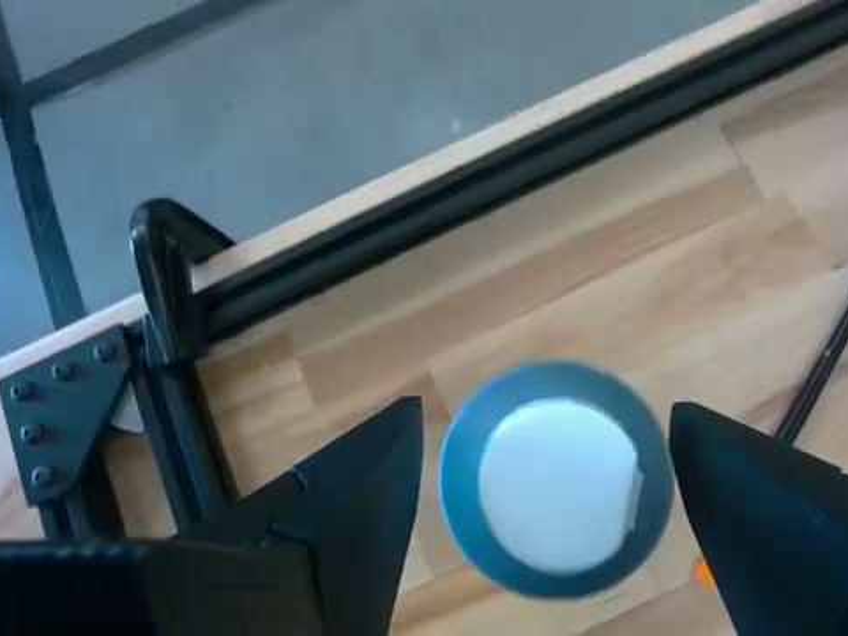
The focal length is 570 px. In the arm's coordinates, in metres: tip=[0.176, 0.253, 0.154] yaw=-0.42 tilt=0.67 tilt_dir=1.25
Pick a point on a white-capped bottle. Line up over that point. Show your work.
White-capped bottle: at (548, 476)
Spot straight below the gripper: (549, 423)
Offset right in the picture ~ 0.000 m
Offset up in the picture ~ -0.011 m
Picture right, in the arm's axes = (cos(yaw), sin(yaw)) = (cos(-0.42), sin(-0.42)) = (0.913, -0.408)
Picture up, in the arm's axes = (-sin(yaw), cos(yaw)) = (0.408, 0.913)
Move = offset right * picture right + offset up * picture up = 0.000 * (0.913, -0.408) + (-0.011) * (0.408, 0.913) = (-0.004, -0.010) m
New position = tip + move = (0.176, 0.253) + (-0.004, -0.010) = (0.172, 0.243) m
Length of the move = sqrt((-0.004)**2 + (-0.010)**2) = 0.011 m
Lined up to begin with (within 0.02 m)? 0.011 < 0.02, so yes
